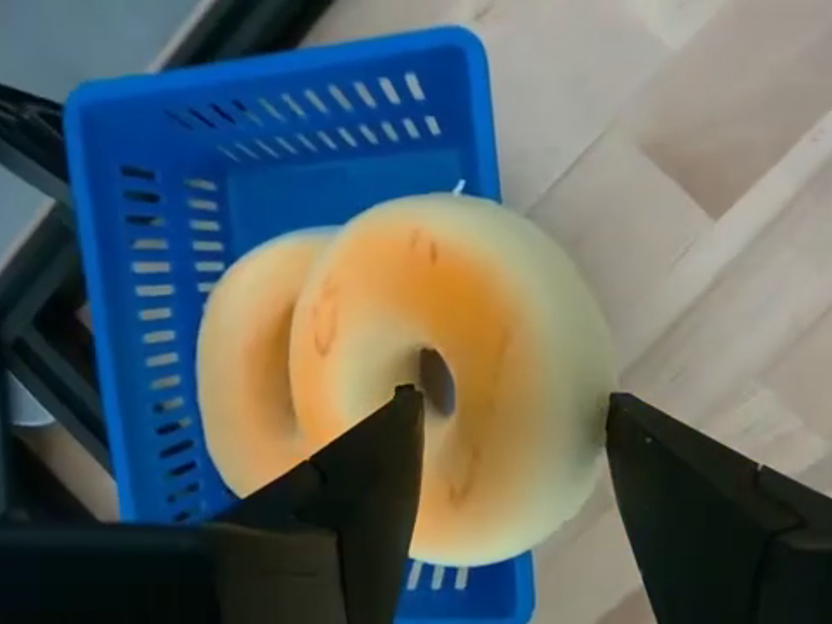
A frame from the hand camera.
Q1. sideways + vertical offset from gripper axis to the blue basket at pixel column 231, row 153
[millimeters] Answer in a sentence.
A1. To center the blue basket at pixel column 231, row 153 on the tool axis, the gripper moves 87 mm left and 43 mm up.

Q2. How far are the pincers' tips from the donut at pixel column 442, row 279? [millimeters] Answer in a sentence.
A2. The fingertips are 32 mm from the donut at pixel column 442, row 279.

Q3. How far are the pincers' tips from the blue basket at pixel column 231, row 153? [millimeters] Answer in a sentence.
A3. The fingertips are 136 mm from the blue basket.

